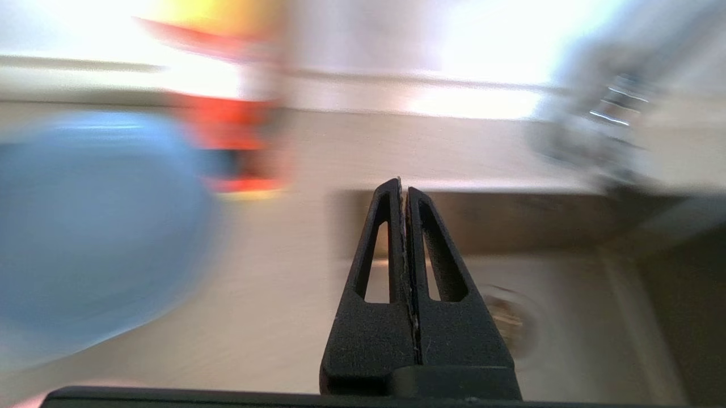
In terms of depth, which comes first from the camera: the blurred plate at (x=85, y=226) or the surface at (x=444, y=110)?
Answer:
the blurred plate at (x=85, y=226)
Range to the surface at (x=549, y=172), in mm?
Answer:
407 mm
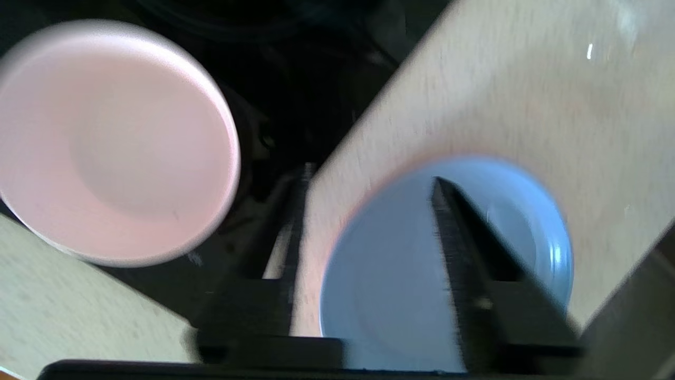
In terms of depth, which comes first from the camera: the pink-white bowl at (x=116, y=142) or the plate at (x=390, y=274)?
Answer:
the pink-white bowl
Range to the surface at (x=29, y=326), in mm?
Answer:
231 mm
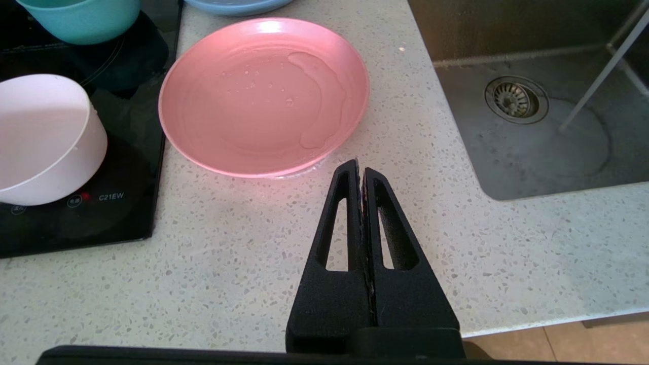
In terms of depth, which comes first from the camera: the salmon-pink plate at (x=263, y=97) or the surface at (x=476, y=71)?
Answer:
the salmon-pink plate at (x=263, y=97)
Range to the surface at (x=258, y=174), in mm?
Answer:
261 mm
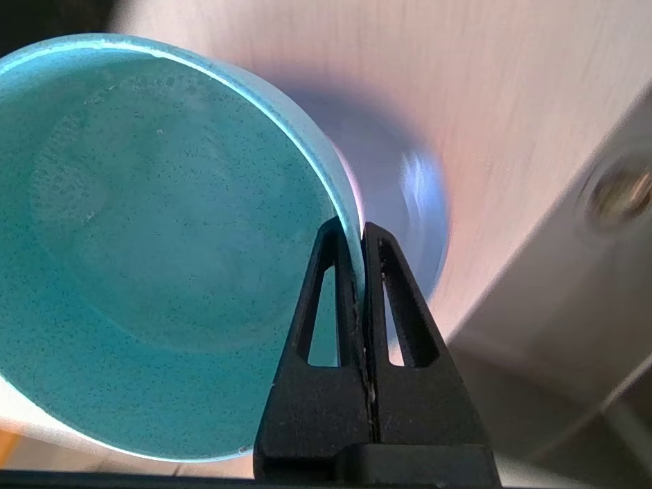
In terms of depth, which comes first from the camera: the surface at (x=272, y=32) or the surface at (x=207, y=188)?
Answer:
the surface at (x=207, y=188)
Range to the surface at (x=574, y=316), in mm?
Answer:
653 mm
